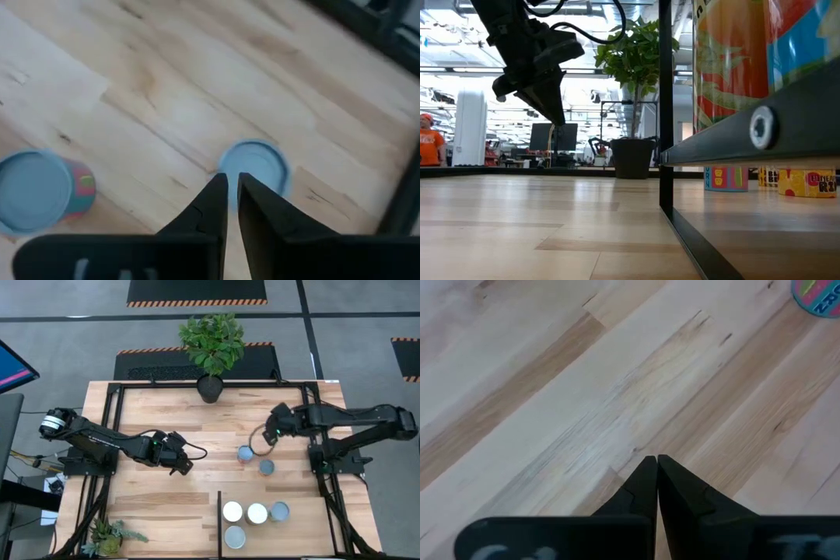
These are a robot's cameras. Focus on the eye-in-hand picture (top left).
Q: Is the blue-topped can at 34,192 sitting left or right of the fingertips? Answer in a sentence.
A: For alignment with the blue-topped can at 34,192, the direction of travel is left.
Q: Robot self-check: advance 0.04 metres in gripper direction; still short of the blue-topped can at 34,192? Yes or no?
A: yes
